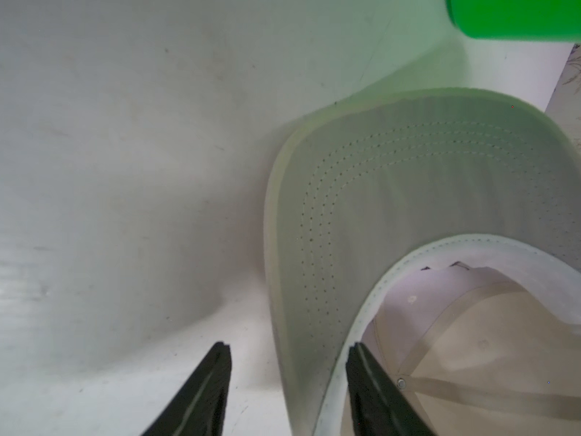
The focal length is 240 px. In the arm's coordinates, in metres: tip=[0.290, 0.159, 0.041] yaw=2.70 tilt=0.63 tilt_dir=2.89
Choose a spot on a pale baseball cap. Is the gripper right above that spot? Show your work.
Pale baseball cap: at (424, 169)
Spot straight below the gripper: (247, 305)
Error right in the image ≈ 0.069 m
Error up in the image ≈ 0.062 m
Image right, in the arm's axes = (cos(yaw), sin(yaw)) = (cos(2.70), sin(2.70)) = (-0.904, 0.427)
Image up, in the arm's axes = (-sin(yaw), cos(yaw)) = (-0.427, -0.904)
Move = error right × image right + error up × image up = 0.069 × (-0.904, 0.427) + 0.062 × (-0.427, -0.904) = (-0.089, -0.027) m
Target = tip + move = (0.290, 0.159) + (-0.089, -0.027) = (0.201, 0.132) m
Distance to move = √((-0.089)² + (-0.027)²) = 0.093 m
Lined up (within 0.02 m)? 0.093 ≥ 0.02, so no
